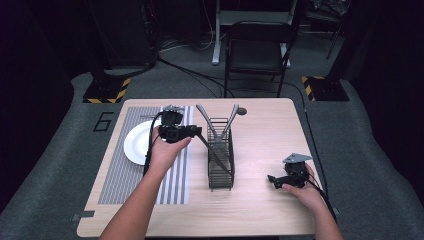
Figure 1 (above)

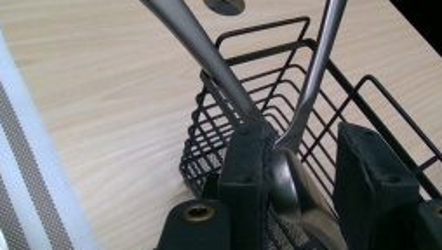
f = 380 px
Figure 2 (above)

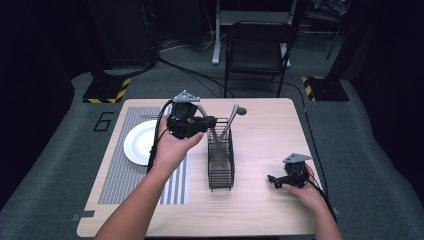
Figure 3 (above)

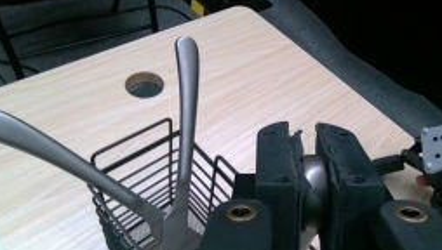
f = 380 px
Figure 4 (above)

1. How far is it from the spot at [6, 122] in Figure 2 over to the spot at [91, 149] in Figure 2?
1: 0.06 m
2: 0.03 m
1
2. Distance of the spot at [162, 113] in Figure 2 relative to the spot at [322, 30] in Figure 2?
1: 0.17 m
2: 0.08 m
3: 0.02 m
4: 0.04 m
1
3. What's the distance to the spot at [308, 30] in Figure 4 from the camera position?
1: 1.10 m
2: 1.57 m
2
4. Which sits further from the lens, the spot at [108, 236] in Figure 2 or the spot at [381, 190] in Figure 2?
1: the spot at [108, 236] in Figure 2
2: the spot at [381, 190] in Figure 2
1
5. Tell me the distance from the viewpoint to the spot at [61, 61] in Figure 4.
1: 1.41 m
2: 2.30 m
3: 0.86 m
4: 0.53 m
1
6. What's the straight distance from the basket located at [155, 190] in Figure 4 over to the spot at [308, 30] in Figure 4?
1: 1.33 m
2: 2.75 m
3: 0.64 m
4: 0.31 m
1
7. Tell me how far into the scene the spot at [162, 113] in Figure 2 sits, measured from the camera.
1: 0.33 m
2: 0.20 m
1
